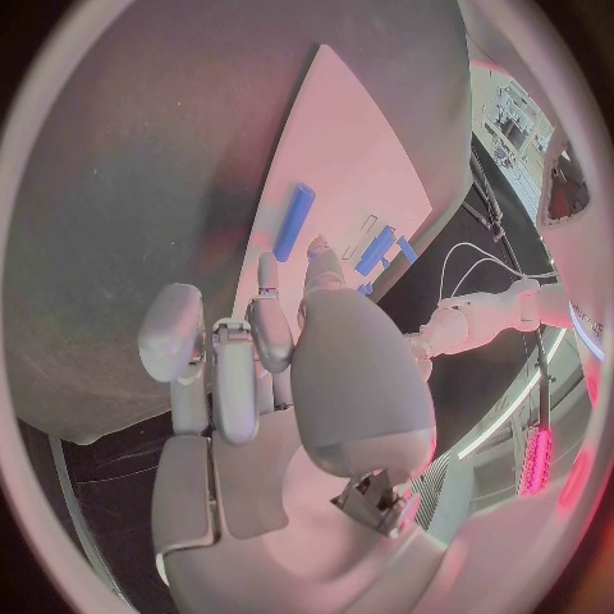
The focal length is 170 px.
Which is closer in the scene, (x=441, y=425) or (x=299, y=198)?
(x=299, y=198)

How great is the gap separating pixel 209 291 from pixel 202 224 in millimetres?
57

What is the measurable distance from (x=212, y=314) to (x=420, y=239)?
54.5 cm

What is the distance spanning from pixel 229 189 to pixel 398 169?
16.7cm

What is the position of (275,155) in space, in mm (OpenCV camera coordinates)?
(-15, -70, 85)

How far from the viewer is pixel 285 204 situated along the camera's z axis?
114mm

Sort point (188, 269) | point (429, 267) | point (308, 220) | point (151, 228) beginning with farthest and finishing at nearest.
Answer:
point (429, 267) > point (308, 220) > point (188, 269) > point (151, 228)

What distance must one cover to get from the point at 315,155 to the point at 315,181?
0.056 feet

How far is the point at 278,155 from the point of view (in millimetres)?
85

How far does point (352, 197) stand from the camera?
0.473 ft

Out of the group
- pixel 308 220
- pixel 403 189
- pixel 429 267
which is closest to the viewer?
pixel 308 220

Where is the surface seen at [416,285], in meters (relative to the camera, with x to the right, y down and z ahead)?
(0.551, -0.077, 0.722)

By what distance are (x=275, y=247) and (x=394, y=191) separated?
0.508ft

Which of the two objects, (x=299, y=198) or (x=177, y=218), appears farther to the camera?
(x=299, y=198)

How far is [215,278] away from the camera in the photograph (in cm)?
13.2

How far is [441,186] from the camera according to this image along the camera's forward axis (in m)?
0.24

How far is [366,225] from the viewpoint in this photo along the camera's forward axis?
0.17m

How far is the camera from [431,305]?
0.69 m

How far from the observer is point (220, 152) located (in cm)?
6.9

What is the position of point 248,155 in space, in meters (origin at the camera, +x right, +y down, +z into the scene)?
(-0.029, -0.066, 0.079)

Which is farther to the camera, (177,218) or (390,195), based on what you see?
(390,195)

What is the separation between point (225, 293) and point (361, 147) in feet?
0.50

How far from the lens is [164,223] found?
0.07 metres
